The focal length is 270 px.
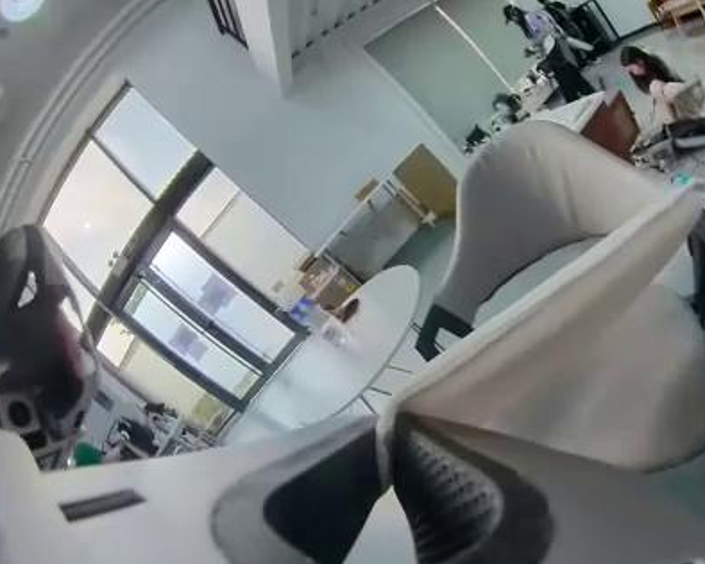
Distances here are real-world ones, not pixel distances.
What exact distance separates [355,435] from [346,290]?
2.658m

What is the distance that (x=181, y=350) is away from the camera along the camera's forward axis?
3.530 m

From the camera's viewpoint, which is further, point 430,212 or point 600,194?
point 430,212

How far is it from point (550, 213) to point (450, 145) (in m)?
3.505

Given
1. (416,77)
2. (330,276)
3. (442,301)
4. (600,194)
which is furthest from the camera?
(416,77)

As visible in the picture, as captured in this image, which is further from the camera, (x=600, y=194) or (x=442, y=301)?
(x=442, y=301)

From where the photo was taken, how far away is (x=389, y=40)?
10.016 ft

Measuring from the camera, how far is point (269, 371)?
3782 millimetres

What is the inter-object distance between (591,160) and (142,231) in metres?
4.327

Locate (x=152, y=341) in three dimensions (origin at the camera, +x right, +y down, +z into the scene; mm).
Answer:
(-2854, 827, 3417)

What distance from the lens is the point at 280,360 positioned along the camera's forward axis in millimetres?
3777

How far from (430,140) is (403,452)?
12.714 ft

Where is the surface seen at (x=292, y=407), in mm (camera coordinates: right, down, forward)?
(-651, 1316, 2700)

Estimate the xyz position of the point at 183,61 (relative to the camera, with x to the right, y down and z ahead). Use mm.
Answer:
(-2213, -2742, 2606)

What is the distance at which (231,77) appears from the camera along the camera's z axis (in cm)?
276.2

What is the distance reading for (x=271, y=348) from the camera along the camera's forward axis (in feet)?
12.273

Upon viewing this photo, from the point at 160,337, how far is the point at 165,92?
3228mm

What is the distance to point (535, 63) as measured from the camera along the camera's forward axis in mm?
3399

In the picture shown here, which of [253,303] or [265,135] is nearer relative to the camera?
[265,135]

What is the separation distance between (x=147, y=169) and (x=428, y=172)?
3733mm

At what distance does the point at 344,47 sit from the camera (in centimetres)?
289.1

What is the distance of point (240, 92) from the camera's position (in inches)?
111.02

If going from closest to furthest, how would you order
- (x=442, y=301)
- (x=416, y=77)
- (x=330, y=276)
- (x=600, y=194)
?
(x=600, y=194) → (x=442, y=301) → (x=330, y=276) → (x=416, y=77)
